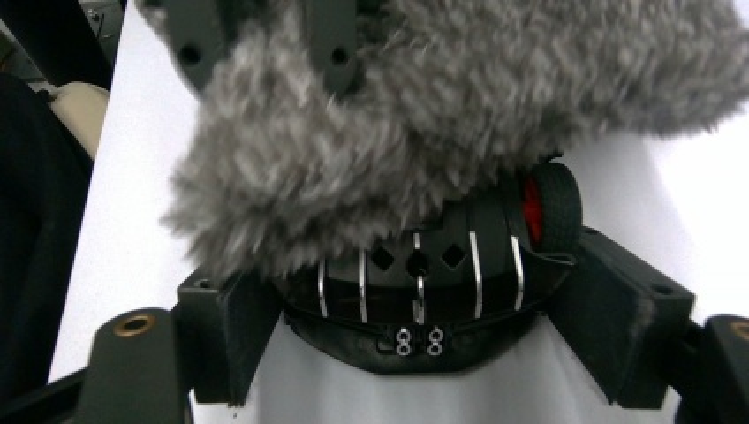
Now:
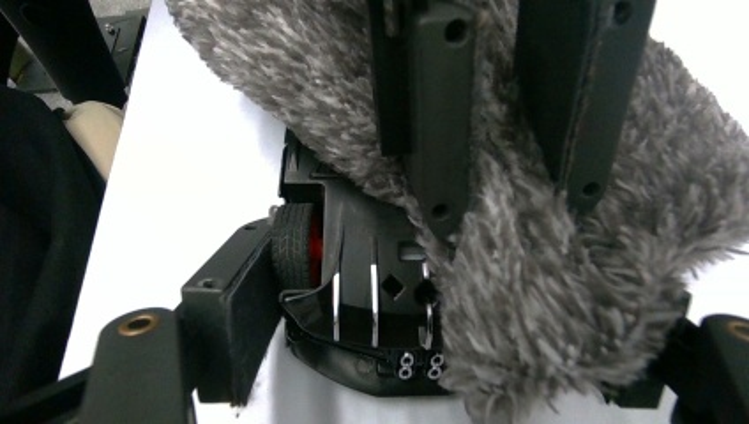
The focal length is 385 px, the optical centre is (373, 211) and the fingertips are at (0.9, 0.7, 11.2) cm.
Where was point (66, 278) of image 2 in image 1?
[56, 261]
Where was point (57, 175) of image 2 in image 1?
[44, 156]
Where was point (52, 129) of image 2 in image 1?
[36, 111]
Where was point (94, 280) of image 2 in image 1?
[84, 265]
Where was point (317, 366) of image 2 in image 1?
[314, 342]
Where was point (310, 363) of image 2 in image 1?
[308, 339]
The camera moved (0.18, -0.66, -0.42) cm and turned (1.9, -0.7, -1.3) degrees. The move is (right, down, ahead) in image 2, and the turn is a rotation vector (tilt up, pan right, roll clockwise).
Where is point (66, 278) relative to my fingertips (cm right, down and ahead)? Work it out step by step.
Same point in image 1: (56, 261)
Lens distortion: small
Corrected for the turn = (56, 261) rotated by (-1.9, 0.7, 1.3) degrees = (61, 266)
Disparity in y = 266 − 278 = -12 px
Pixels from centre = 266 − 211 = 55 px
Depth = (focal length × move down − pixels from centre × move ahead) / disparity = (385 × (-0.66) − 55 × (-0.42)) / (-12) = (-254.1 − (-23.1)) / (-12) = -231 / (-12) = 19.2 cm
Right of the camera ≈ -15.5 cm
Down from the camera ≈ 3.4 cm
Offset = (right, down, depth) − fingertips = (-15.5, 3.4, 19.2) − (0.9, 0.7, 11.2) = (-16.4, 2.7, 8.0) cm
Between the fingers? no
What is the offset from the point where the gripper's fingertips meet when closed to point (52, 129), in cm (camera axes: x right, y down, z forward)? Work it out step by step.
Same point in image 1: (36, 111)
Lens distortion: small, but the shift is too small to rely on once the turn is undone
Estimated depth ≈ 24.6 cm
Right of the camera ≈ -20.8 cm
Down from the camera ≈ -5.3 cm
Offset = (right, down, depth) − fingertips = (-20.8, -5.3, 24.6) − (0.9, 0.7, 11.2) = (-21.7, -6.0, 13.4) cm
Between the fingers? no
